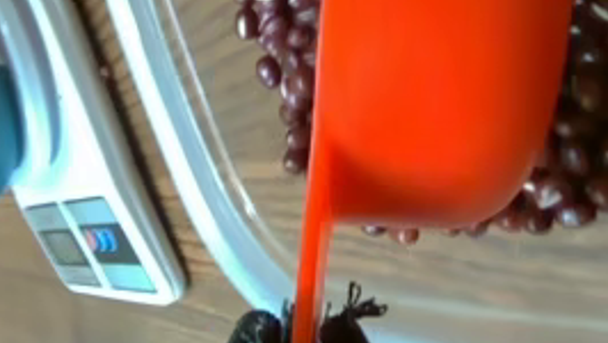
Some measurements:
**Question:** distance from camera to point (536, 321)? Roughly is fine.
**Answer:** Roughly 21 centimeters from the viewpoint.

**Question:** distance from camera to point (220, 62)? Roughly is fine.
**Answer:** Roughly 28 centimeters from the viewpoint.

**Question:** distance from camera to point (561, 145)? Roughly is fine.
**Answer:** Roughly 13 centimeters from the viewpoint.

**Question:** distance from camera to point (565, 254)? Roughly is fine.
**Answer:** Roughly 19 centimeters from the viewpoint.

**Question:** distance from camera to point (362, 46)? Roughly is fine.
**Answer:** Roughly 9 centimeters from the viewpoint.

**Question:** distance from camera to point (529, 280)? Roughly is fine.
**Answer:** Roughly 20 centimeters from the viewpoint.

